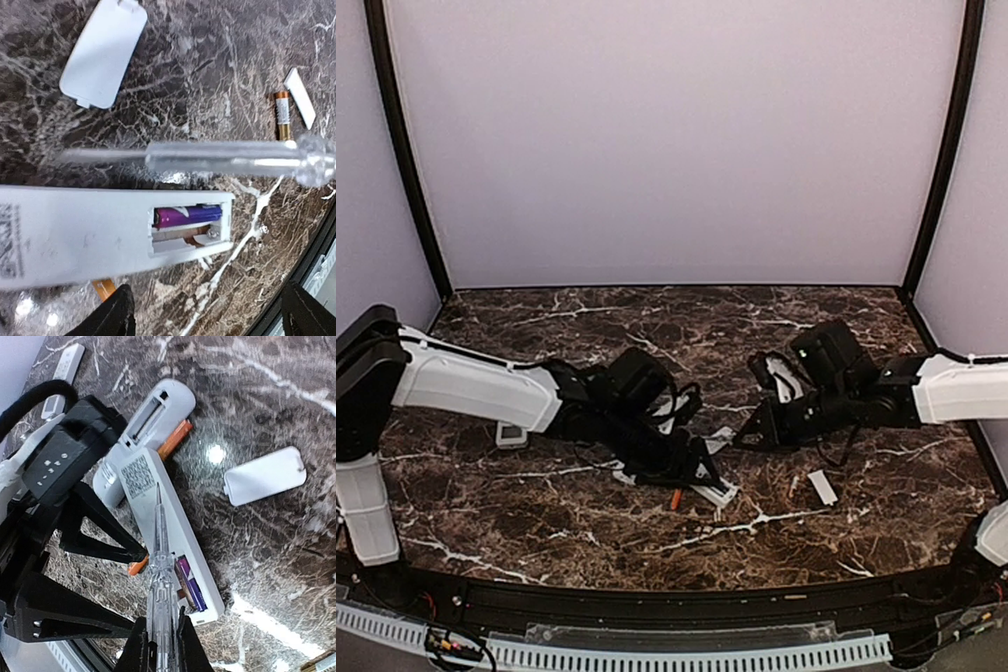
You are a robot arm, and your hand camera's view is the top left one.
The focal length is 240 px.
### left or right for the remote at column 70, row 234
Should be left.

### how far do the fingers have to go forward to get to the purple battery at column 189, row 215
That'd be 35mm.

